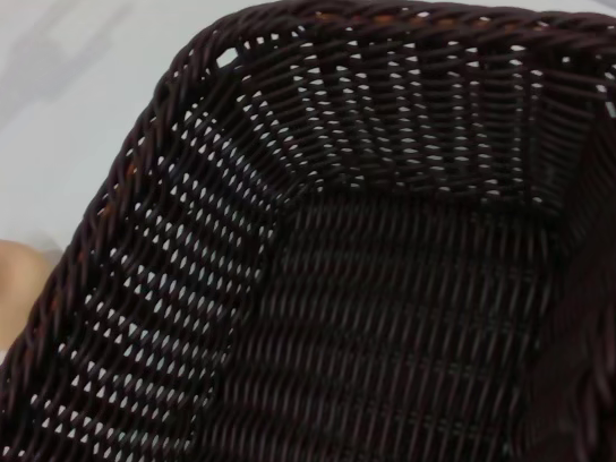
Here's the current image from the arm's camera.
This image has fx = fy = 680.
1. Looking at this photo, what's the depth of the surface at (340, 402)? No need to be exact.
322 mm
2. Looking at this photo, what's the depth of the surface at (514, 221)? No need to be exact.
330 mm
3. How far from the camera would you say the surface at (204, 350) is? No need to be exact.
347 mm
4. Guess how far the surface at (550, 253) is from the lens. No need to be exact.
313 mm
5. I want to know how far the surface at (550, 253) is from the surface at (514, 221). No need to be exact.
25 mm
